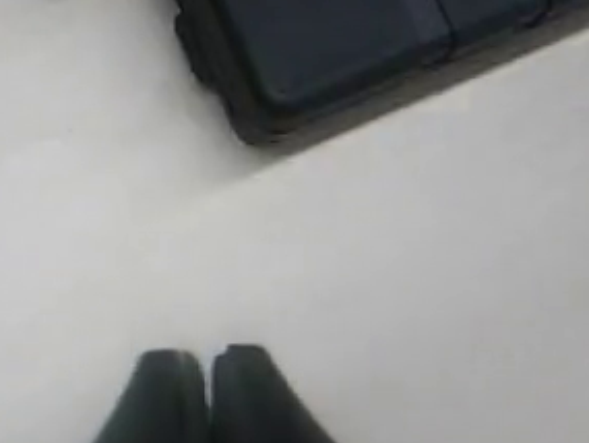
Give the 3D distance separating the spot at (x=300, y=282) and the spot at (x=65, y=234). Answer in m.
around 0.094 metres
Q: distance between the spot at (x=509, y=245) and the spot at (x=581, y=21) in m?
around 0.102 metres
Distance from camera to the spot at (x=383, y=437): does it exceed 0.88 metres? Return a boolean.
false
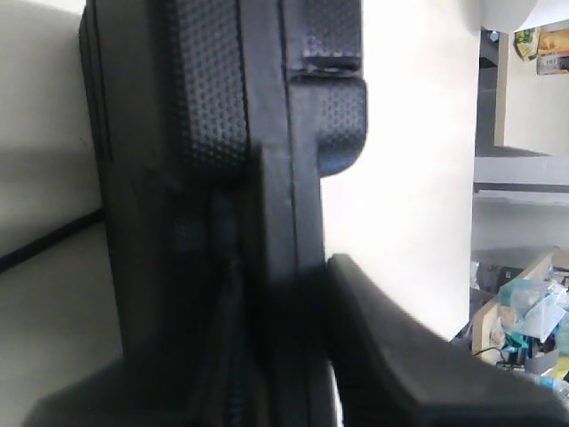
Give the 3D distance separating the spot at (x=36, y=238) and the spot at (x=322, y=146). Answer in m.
around 0.215 metres
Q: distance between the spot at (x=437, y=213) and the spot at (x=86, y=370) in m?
around 0.654 metres
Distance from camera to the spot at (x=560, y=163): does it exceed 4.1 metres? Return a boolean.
false
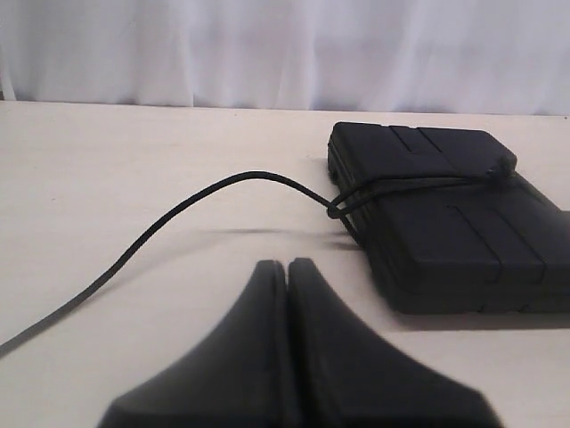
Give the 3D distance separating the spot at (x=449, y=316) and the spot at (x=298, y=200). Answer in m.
around 0.194 metres
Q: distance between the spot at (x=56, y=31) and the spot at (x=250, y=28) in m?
around 0.248 metres
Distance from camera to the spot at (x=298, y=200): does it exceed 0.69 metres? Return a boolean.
false
